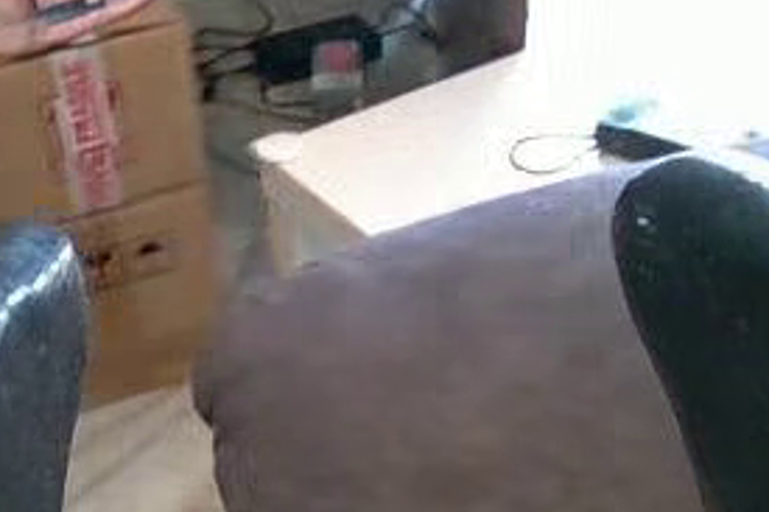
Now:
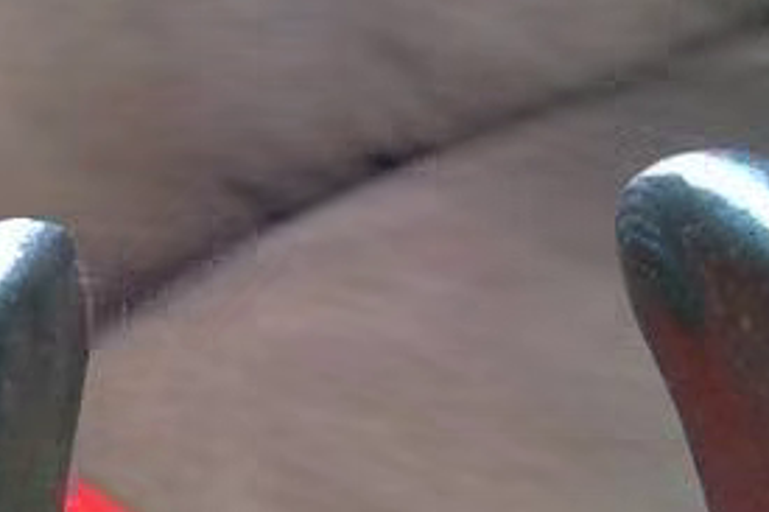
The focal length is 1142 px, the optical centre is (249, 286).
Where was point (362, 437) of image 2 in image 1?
out of view
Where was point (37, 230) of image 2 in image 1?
moved
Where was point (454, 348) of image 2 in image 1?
out of view
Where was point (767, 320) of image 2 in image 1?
on the gripper
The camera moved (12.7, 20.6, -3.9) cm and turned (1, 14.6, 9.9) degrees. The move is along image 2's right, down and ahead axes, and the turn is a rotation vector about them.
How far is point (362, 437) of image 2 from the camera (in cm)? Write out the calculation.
Match in image 1: out of view, so can't triangulate
Depth by eye ≈ 38.7 cm
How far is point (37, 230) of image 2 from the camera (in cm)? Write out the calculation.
Match in image 1: it moved, so can't triangulate
Depth by eye ≈ 9.3 cm
